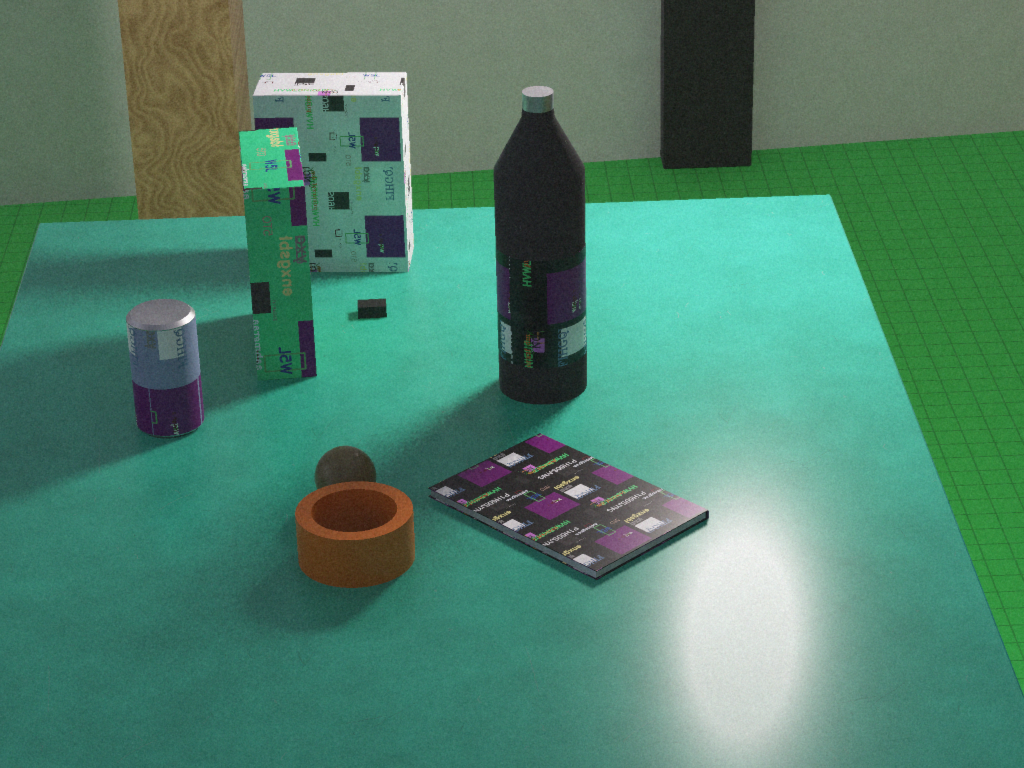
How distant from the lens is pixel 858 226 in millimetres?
5013

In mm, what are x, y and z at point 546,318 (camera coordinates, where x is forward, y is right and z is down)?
(2477, 33, -63)

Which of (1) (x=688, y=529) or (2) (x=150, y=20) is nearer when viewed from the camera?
(1) (x=688, y=529)

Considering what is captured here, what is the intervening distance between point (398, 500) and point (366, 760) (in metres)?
0.327

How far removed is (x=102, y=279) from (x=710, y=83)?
2598 mm

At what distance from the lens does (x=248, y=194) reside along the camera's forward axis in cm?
248.6

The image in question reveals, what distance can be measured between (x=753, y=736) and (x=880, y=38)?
3488 mm

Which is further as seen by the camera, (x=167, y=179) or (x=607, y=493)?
(x=167, y=179)

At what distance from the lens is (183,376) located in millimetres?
2447

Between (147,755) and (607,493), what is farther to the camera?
(607,493)

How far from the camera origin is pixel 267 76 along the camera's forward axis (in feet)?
9.085

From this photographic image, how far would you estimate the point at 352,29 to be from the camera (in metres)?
5.138

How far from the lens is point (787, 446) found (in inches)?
95.74

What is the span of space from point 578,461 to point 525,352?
0.503 feet

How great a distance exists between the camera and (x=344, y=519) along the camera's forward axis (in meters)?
2.291

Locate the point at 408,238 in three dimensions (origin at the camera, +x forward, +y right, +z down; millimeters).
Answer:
(2802, -113, -159)

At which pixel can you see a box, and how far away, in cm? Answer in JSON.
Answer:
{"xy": [348, 164], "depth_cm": 275.0}

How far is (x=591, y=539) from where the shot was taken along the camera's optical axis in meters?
2.267

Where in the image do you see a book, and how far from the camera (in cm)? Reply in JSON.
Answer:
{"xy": [568, 505], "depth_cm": 232.2}
